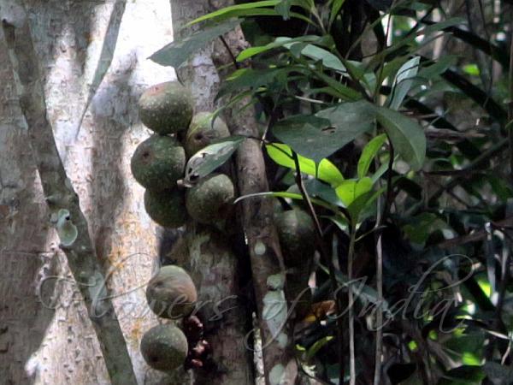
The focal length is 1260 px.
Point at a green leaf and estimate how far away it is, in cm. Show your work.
Pixel: (287, 196)
Opposite edges: (235, 199), (338, 209)
Size in pixels = sqrt((338 - 235)^2 + (209 - 199)^2) = 103 px
Actual size: about 15.2 cm
Depth = focal length * actual size / size in pixels = 1260 * 15.2 / 103 = 185.9 cm
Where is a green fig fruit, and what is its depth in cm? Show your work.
Pixel: (296, 236)
Opposite edges: (291, 210), (300, 263)
Size in pixels = sqrt((300 - 291)^2 + (263 - 210)^2) = 54 px
Actual size: about 8.2 cm
Depth = focal length * actual size / size in pixels = 1260 * 8.2 / 54 = 191.3 cm
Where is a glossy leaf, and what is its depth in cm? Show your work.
Pixel: (326, 129)
Opposite edges: (282, 141), (374, 115)
Size in pixels = sqrt((374 - 282)^2 + (141 - 115)^2) = 96 px
Actual size: about 11.9 cm
Depth = focal length * actual size / size in pixels = 1260 * 11.9 / 96 = 156.2 cm
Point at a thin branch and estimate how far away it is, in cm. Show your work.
Pixel: (327, 260)
Opposite edges: (292, 151), (342, 378)
Size in pixels = sqrt((342 - 292)^2 + (378 - 151)^2) = 232 px
Actual size: about 33.8 cm
Depth = focal length * actual size / size in pixels = 1260 * 33.8 / 232 = 183.6 cm
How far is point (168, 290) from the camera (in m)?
1.818
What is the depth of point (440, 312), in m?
2.128
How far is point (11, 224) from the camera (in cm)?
198.5
